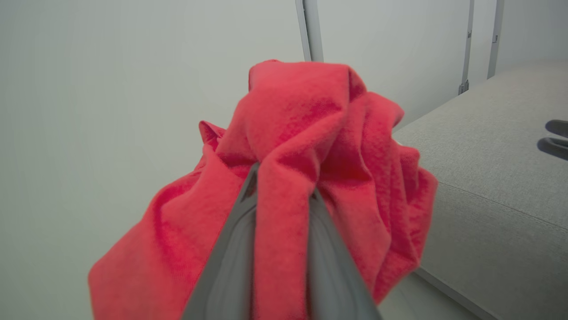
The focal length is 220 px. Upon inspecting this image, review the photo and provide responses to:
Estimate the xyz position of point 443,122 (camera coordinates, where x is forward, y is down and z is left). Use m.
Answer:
(0.544, -0.077, -0.405)

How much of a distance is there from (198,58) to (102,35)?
18.7cm

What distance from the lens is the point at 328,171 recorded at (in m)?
0.09

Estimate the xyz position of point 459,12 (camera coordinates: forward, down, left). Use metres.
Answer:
(1.041, -0.704, -0.879)

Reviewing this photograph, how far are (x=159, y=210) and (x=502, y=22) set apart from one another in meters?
1.61

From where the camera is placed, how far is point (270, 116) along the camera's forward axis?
0.08 meters

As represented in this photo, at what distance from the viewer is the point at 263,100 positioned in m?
0.09

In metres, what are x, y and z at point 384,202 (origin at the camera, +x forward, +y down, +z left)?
(0.084, 0.020, -0.039)

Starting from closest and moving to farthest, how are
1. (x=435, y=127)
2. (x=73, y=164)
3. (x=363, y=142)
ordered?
(x=363, y=142) < (x=73, y=164) < (x=435, y=127)

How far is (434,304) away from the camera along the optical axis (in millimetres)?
495

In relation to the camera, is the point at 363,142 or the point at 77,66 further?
the point at 77,66

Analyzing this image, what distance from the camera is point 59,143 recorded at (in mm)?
417

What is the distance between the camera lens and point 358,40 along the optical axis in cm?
75.8

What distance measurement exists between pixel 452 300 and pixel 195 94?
791mm

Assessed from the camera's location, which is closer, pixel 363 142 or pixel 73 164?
pixel 363 142

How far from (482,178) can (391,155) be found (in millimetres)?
404

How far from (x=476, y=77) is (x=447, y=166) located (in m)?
1.23

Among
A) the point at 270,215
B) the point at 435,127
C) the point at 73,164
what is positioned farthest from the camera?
the point at 435,127

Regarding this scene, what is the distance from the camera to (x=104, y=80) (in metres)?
0.43

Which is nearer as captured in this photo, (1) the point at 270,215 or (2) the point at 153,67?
(1) the point at 270,215

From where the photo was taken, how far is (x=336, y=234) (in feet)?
0.21

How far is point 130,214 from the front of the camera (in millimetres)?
524

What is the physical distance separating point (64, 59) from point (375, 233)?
0.59 metres
